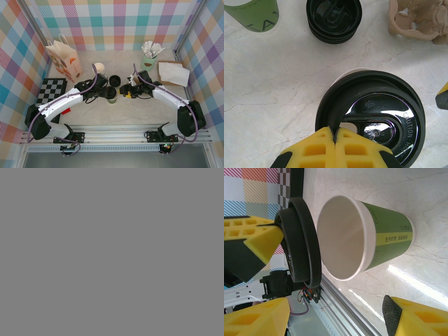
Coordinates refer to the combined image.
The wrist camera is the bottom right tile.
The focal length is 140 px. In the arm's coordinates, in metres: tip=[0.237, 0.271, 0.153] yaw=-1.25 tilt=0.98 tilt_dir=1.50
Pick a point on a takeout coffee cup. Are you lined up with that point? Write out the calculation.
Takeout coffee cup: pixel (388, 234)
Going straight down, the gripper lands at: (427, 269)
Gap right in the image ≈ -0.008 m
Gap up in the image ≈ 0.046 m
Image right, in the arm's axes = (cos(yaw), sin(yaw)) = (cos(-1.25), sin(-1.25)) = (0.315, -0.949)
Image up, in the arm's axes = (-sin(yaw), cos(yaw)) = (0.949, 0.315)
Move = gap right × image right + gap up × image up = -0.008 × (0.315, -0.949) + 0.046 × (0.949, 0.315) = (0.041, 0.022) m
New position = tip + move = (0.237, 0.271) + (0.041, 0.022) = (0.278, 0.293) m
Distance to move = √(0.041² + 0.022²) = 0.047 m
Lined up (within 0.02 m)? 0.047 ≥ 0.02, so no
